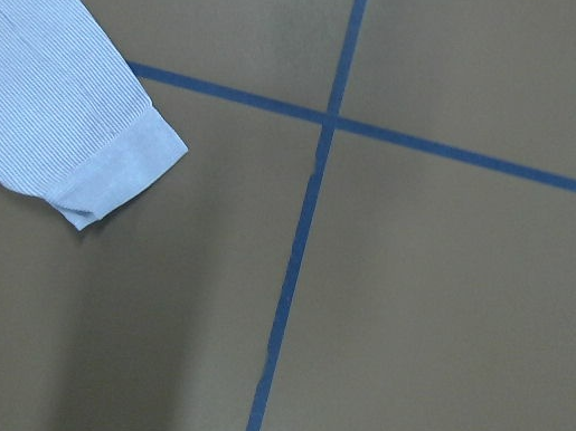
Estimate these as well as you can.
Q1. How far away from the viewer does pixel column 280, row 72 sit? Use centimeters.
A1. 40.5 centimeters

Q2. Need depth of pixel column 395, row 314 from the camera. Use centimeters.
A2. 39.8 centimeters

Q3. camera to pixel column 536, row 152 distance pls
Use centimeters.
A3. 41.6 centimeters

